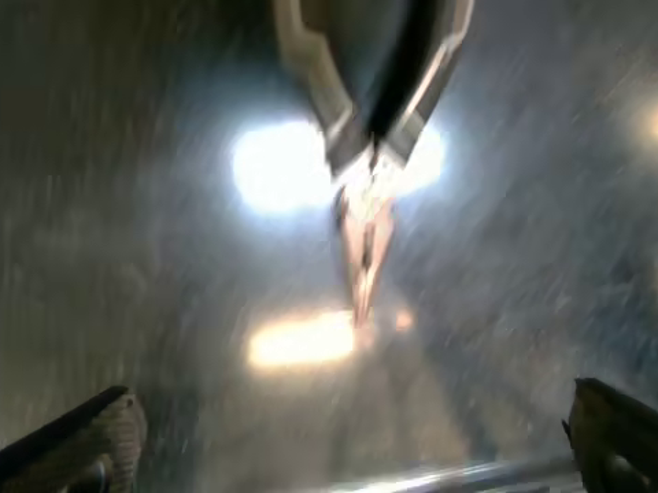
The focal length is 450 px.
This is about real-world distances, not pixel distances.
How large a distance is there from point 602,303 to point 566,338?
26mm

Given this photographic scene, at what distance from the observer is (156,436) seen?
20.9 centimetres

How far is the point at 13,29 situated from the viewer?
4.98 inches

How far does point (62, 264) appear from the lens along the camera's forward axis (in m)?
0.161

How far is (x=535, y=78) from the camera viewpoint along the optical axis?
160 mm

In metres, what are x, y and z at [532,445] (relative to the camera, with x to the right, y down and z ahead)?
(0.129, 0.126, 0.274)

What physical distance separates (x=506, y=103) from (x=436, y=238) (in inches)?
2.32

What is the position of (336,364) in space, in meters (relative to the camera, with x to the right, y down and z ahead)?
(0.004, 0.056, 0.209)

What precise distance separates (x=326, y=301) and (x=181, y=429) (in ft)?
0.311

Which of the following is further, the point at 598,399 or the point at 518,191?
the point at 518,191

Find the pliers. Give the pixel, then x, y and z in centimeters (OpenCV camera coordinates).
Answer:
[373, 123], at (1.6, -4.4, 15.8)

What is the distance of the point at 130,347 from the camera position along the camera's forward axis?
18.3 cm

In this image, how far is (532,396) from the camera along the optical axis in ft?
0.821

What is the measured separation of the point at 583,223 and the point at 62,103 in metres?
0.208

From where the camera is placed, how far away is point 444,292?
20.1cm

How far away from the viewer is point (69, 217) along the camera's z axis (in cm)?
15.4

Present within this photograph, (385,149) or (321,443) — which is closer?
(385,149)

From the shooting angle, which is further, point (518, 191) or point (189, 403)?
point (189, 403)
